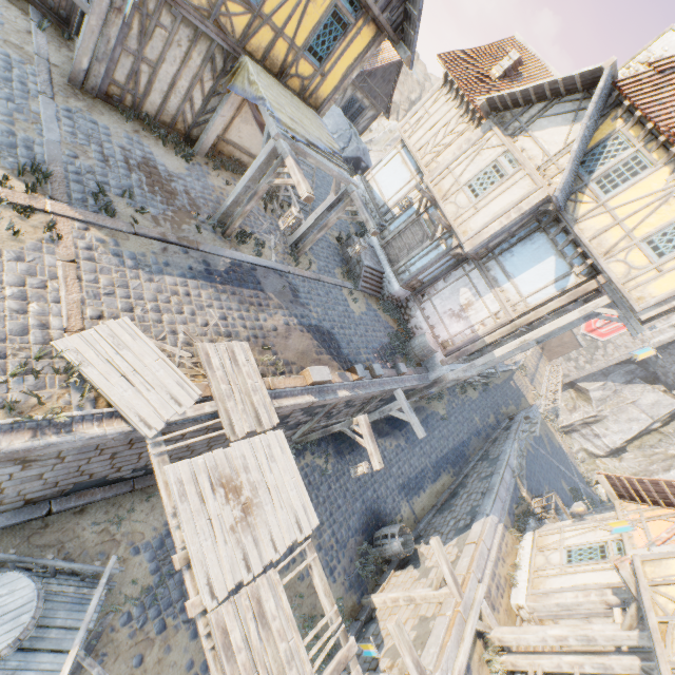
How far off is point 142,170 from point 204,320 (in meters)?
4.37

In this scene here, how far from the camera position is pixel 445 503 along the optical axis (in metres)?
14.8

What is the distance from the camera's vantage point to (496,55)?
15.0 m

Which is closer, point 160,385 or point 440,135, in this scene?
point 160,385

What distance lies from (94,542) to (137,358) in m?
4.21

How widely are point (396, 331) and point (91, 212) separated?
1058 cm

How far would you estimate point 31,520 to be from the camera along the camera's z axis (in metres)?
6.31

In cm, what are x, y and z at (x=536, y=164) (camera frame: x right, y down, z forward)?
(677, -591, 1150)

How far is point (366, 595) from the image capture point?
1062cm

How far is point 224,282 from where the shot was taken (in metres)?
8.49

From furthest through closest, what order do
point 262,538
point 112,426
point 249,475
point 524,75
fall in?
point 524,75 > point 249,475 > point 262,538 > point 112,426

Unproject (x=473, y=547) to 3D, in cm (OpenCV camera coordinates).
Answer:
(417, 647, 1038)

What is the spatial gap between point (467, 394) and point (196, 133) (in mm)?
19146

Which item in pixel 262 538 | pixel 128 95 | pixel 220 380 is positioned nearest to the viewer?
pixel 262 538

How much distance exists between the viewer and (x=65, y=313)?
5.50 m

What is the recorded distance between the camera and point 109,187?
7.43 m

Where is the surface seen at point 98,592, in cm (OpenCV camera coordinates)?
(-365, 389, 515)

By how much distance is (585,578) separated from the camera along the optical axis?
9914mm

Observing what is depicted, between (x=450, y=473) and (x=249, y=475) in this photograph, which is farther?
(x=450, y=473)

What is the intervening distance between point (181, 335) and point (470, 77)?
16142 millimetres

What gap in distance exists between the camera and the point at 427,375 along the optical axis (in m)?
14.3

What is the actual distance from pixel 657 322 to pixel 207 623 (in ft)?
157

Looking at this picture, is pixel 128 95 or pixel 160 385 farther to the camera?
pixel 128 95
